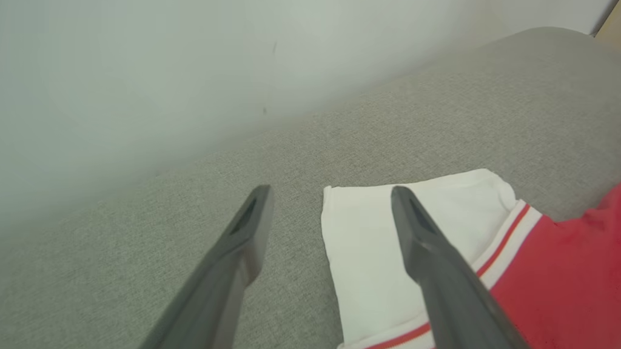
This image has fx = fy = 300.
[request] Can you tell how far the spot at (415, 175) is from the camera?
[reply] 265 millimeters, roughly.
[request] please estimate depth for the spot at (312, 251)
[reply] That's 207 millimeters.
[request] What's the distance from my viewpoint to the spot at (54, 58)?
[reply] Close to 285 millimeters.
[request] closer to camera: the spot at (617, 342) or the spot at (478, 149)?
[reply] Looks like the spot at (617, 342).
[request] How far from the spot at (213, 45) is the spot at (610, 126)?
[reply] Just about 464 millimeters.
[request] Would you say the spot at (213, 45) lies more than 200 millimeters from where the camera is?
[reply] yes
